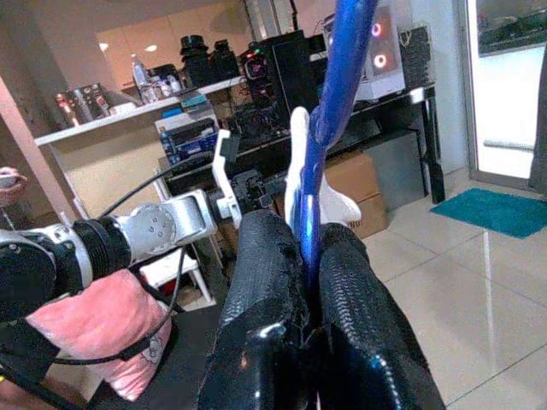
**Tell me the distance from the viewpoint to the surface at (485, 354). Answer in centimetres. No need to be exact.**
Its depth is about 99 centimetres.

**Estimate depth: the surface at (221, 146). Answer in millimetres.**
About 437 millimetres.

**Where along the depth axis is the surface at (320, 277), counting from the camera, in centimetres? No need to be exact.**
The surface at (320, 277) sits about 7 centimetres away.

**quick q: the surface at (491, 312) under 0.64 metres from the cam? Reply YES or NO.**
NO

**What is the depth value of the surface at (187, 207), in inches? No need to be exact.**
Depth: 17 inches.

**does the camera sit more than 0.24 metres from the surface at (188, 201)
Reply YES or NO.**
YES

